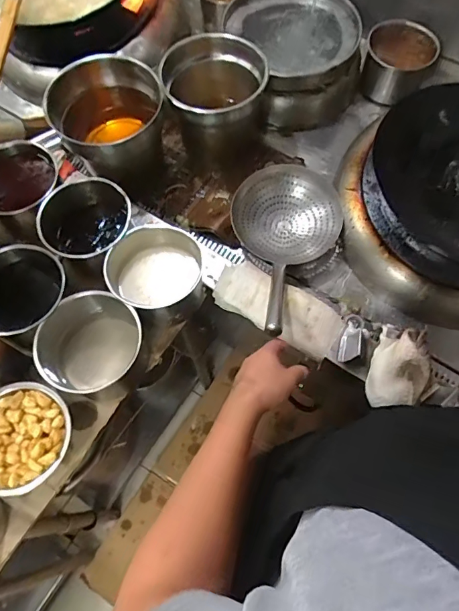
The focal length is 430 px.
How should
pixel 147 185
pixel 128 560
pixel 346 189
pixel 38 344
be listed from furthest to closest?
pixel 128 560 → pixel 147 185 → pixel 346 189 → pixel 38 344

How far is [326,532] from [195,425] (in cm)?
121.8

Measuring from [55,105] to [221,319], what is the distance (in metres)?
0.580

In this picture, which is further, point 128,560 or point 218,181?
point 128,560

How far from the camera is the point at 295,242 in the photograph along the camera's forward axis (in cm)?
91.2

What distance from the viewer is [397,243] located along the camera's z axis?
798 mm

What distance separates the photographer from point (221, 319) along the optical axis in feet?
3.556

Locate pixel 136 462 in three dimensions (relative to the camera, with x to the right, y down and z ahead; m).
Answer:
(-0.273, 0.461, 1.277)

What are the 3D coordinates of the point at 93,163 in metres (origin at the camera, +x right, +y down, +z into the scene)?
(-0.269, -0.282, 0.860)

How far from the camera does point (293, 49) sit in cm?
93.6

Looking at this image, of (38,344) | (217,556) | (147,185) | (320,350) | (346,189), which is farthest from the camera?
(147,185)

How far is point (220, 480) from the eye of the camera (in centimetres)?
43.4

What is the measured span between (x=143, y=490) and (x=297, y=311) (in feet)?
2.729

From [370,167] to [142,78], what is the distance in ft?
1.566

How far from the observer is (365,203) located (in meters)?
0.838

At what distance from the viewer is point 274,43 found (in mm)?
944

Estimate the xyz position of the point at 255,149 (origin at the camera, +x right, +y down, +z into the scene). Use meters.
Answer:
(0.059, -0.352, 0.970)

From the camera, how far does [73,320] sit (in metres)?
0.743

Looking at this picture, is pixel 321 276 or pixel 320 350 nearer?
pixel 320 350

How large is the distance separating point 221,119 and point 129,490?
106.7cm

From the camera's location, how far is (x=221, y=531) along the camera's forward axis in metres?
0.397

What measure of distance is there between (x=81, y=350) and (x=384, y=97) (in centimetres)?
87.7

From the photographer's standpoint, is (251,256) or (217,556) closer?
(217,556)
